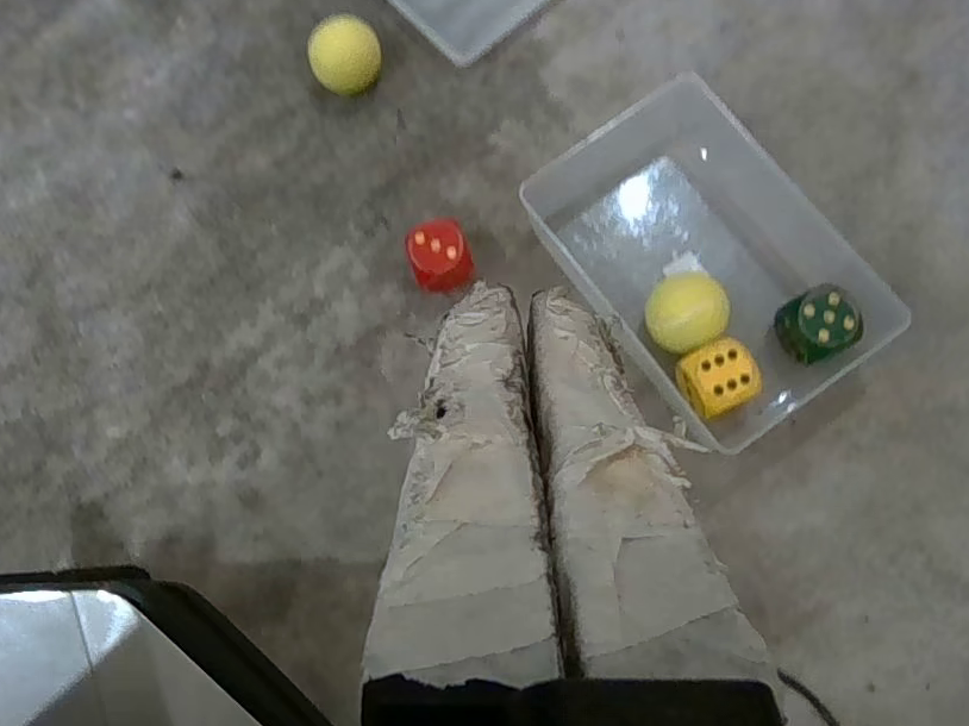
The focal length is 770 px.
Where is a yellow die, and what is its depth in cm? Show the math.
Pixel: (718, 376)
Edges: (684, 395), (754, 360)
Size in pixels = sqrt((754 - 684)^2 + (395 - 360)^2) = 78 px
True size ≈ 5.9 cm
Depth = focal length * true size / size in pixels = 770 * 5.9 / 78 = 58.2 cm
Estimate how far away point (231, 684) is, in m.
0.40
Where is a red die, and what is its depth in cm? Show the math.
Pixel: (438, 255)
Edges: (410, 267), (468, 246)
Size in pixels = sqrt((468 - 410)^2 + (267 - 246)^2) = 62 px
True size ≈ 5.1 cm
Depth = focal length * true size / size in pixels = 770 * 5.1 / 62 = 63.3 cm
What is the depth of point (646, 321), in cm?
61.8
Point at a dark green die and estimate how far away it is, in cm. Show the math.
Pixel: (817, 324)
Edges: (782, 347), (852, 305)
Size in pixels = sqrt((852 - 782)^2 + (347 - 305)^2) = 82 px
True size ≈ 6.0 cm
Depth = focal length * true size / size in pixels = 770 * 6.0 / 82 = 56.3 cm
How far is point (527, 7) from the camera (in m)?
0.73
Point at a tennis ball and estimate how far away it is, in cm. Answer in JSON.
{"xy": [686, 313], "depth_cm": 58.7}
